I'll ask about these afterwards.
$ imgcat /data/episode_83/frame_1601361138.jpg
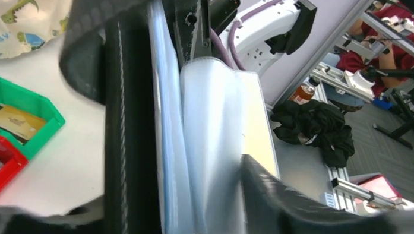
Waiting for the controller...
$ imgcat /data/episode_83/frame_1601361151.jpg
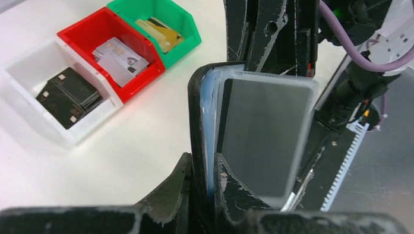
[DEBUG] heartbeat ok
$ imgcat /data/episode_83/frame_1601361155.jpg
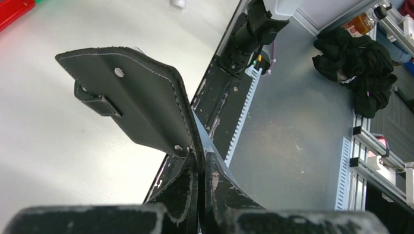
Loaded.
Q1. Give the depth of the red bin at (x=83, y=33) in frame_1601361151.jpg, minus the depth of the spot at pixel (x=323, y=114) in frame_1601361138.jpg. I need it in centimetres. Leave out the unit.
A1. -40.4

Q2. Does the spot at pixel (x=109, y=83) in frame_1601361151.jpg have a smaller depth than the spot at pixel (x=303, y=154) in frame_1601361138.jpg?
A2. Yes

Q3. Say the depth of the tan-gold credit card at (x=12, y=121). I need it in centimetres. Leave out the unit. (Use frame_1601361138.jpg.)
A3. 54.5

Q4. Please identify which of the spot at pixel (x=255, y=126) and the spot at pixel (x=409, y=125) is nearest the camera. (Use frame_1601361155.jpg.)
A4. spot at pixel (x=255, y=126)

